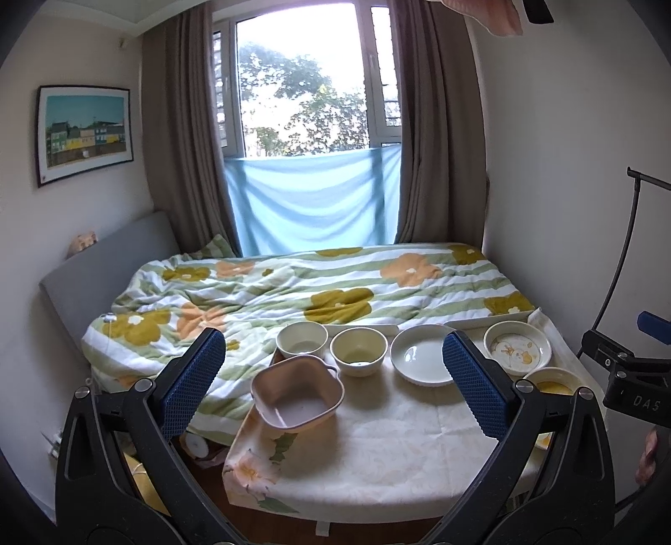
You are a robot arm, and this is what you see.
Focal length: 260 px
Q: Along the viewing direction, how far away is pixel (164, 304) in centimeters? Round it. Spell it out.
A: ninety-seven centimetres
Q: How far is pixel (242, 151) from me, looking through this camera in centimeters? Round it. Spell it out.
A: one hundred fifty-eight centimetres
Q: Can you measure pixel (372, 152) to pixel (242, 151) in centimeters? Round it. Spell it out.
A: eighty-nine centimetres
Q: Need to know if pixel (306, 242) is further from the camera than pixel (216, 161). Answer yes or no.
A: yes
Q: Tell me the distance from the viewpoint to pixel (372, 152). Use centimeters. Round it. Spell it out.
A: one hundred sixty centimetres
